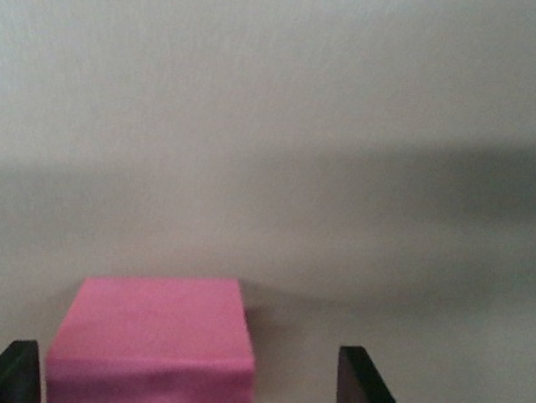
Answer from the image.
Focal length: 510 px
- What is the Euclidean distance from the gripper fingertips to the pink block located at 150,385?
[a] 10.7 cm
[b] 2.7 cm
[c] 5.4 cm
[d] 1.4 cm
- [b]
